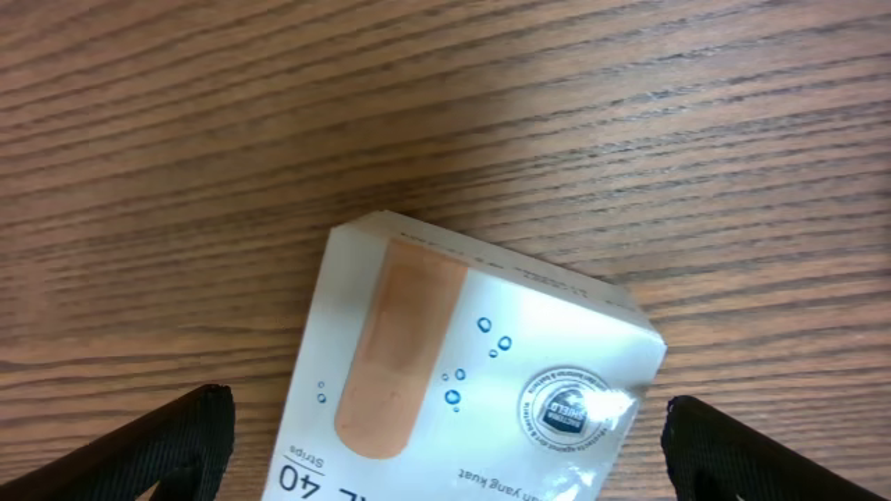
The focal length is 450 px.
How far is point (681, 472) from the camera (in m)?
0.089
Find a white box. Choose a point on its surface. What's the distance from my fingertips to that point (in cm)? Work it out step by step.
Where the fingertips would meet: at (442, 411), depth ≈ 9.5 cm
White box: at (478, 405), depth ≈ 10.8 cm
Forward = object depth - fingertip depth = 10.8 - 9.5 = 1.3 cm
Right of the fingertips ≈ 0.8 cm
Down from the fingertips ≈ 0.3 cm
Straight-line distance = √(forward² + right² + down²) = √(1.3² + 0.8² + 0.3²) = 1.6 cm
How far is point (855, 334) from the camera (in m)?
0.127
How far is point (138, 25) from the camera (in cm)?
13.7
